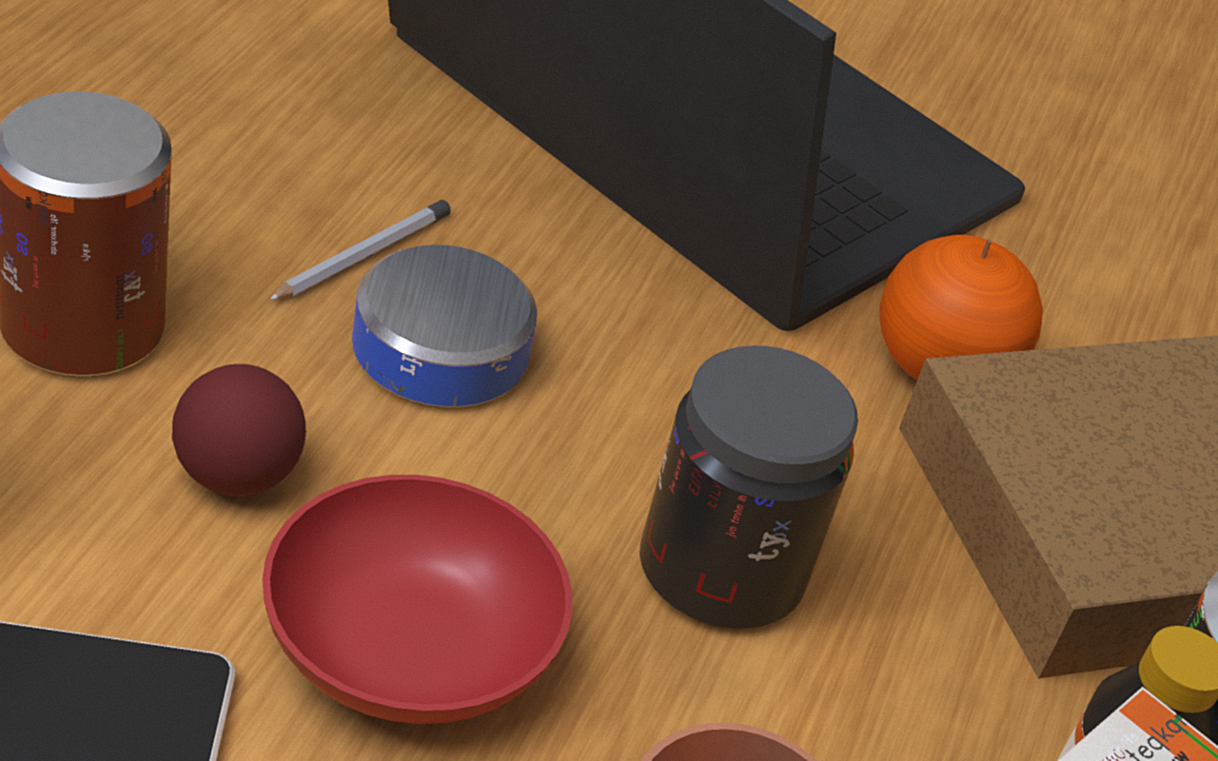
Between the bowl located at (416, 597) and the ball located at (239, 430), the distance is 10 centimetres.
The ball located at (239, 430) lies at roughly 83 centimetres from the camera.
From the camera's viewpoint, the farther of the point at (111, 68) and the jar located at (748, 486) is the point at (111, 68).
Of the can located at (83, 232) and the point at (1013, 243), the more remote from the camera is the point at (1013, 243).
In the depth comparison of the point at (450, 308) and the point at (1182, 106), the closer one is the point at (450, 308).
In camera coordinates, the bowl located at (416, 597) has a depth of 84 centimetres.
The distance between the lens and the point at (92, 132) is 86 centimetres.
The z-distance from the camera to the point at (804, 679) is 85 centimetres.
